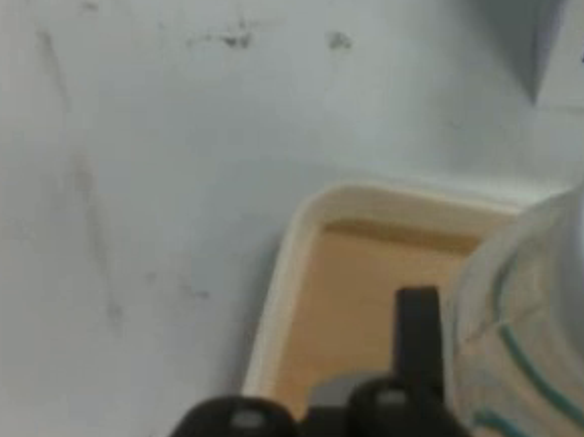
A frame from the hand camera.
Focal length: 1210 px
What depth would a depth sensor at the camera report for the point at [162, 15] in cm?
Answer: ~42.8 cm
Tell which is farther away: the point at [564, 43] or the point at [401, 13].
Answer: the point at [401, 13]
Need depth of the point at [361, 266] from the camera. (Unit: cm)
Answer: ~38.8 cm
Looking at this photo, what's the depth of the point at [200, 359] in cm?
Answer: ~38.3 cm
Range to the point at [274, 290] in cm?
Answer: ~37.8 cm
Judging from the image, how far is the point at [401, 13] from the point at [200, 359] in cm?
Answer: ~13.9 cm
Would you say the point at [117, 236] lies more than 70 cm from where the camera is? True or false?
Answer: false
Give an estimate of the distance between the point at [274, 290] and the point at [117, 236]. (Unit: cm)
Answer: ~5.7 cm
